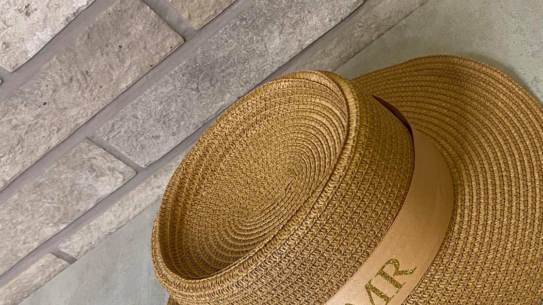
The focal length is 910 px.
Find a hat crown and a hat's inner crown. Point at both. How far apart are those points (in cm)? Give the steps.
Hat crown: at (281, 205), depth ~ 53.9 cm
Hat's inner crown: at (252, 175), depth ~ 57.6 cm
Gap in the image plane ~ 2.9 cm
Depth gap = 57.6 - 53.9 = 3.7 cm
Total distance = sqrt(gap in the image plane**2 + depth gap**2) = sqrt(2.9**2 + 3.7**2) = 4.7 cm
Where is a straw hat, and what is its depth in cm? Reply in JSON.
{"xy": [328, 224], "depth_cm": 48.4}
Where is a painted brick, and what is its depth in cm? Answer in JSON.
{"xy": [232, 59], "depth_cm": 67.5}
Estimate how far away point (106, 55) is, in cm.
63.5
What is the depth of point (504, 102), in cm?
58.1
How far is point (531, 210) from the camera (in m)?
0.527
